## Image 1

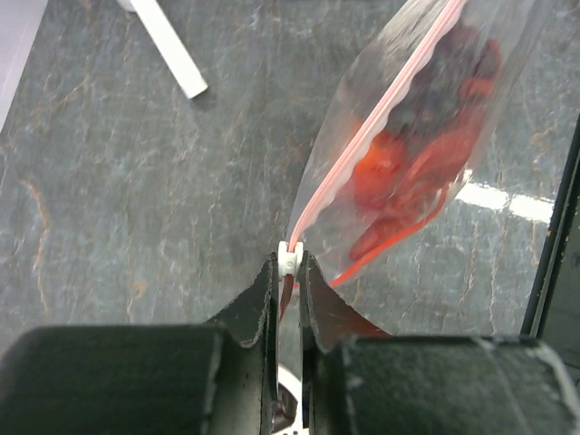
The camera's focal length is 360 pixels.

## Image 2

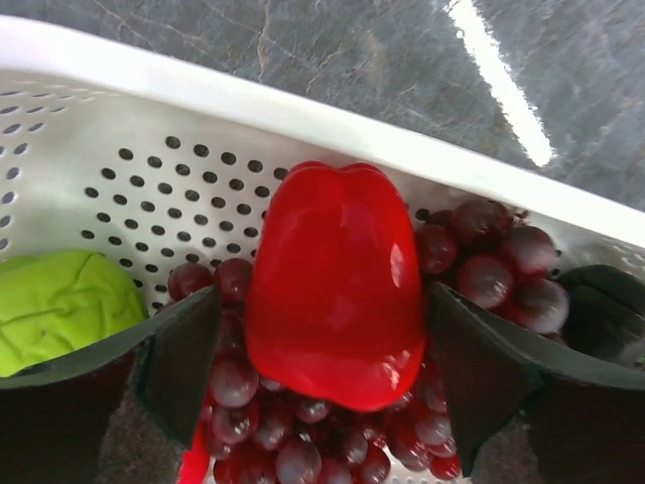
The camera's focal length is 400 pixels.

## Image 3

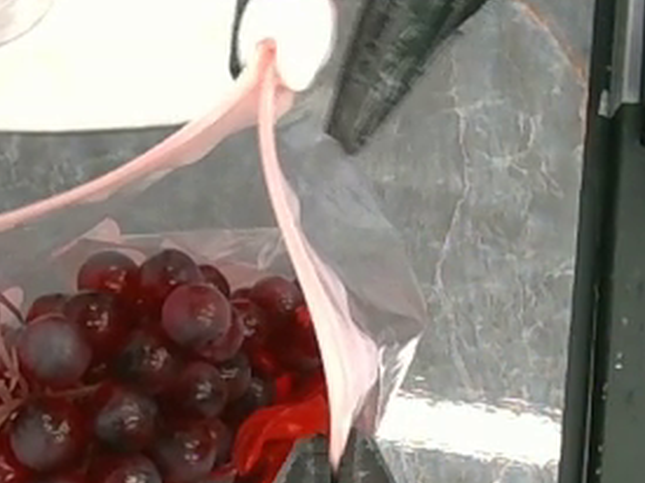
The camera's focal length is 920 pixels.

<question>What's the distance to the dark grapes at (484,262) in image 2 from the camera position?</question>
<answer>15 cm.</answer>
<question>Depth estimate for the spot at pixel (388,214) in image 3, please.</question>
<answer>49 cm.</answer>
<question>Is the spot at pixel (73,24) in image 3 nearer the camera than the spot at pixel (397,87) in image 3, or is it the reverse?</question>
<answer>The spot at pixel (397,87) in image 3.</answer>
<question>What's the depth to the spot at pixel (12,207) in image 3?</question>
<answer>48 cm.</answer>
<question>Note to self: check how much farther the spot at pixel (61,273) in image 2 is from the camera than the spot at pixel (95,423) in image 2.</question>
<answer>9 cm.</answer>
